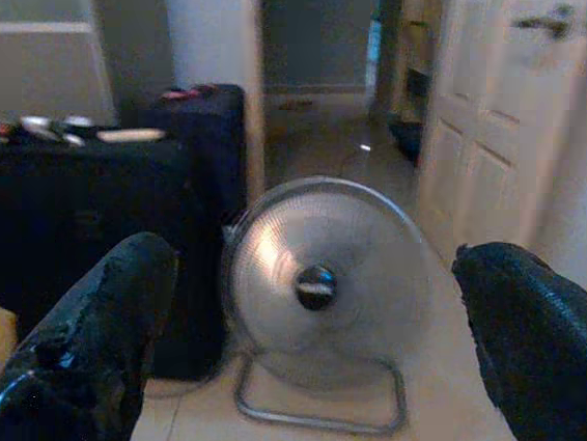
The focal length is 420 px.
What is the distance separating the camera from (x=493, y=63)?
109.8cm

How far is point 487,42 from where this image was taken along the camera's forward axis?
1.119 meters

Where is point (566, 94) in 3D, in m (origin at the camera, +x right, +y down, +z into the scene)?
(0.553, -0.254, 0.856)

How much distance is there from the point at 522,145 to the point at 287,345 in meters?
0.705

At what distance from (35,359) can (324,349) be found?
2.805 ft

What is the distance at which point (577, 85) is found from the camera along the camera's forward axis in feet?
2.780

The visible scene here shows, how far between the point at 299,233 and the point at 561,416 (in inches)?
31.06

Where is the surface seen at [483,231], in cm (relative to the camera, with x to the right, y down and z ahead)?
(52.3, 3.2, 116.0)

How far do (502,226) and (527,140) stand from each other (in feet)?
0.733

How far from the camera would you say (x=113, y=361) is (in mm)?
66

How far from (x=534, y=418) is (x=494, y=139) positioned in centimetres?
115.9

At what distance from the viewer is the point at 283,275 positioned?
0.856 metres

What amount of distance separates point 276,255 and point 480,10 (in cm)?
89.6

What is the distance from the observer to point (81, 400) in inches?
2.39

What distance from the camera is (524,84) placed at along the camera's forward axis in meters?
0.974

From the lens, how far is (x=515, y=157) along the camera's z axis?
101.1 cm

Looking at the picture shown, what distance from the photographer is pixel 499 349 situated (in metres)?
0.082

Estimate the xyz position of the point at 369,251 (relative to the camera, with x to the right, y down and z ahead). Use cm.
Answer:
(14.9, 6.1, 82.8)
